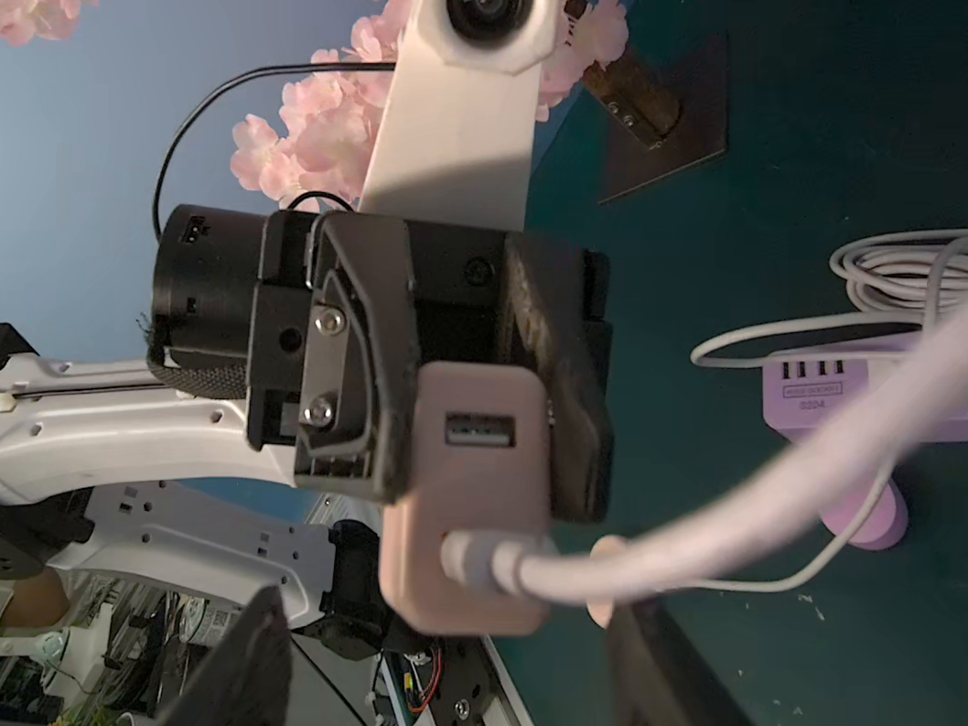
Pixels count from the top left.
The gap from the gripper tips to the pink adapter is around 0.8 inches.
